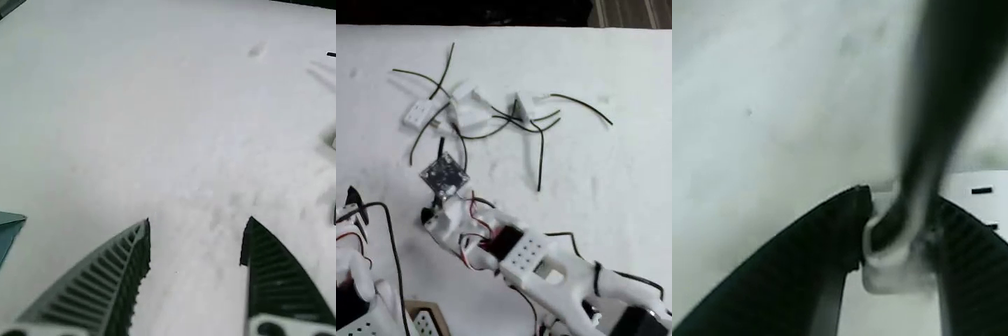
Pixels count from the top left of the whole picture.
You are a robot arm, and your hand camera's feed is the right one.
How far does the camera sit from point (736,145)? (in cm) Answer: 21.3
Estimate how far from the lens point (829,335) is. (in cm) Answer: 10.8
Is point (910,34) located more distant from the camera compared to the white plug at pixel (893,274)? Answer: yep
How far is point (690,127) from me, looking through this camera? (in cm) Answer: 22.0
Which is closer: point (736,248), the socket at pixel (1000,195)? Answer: socket at pixel (1000,195)
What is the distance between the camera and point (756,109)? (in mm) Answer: 216
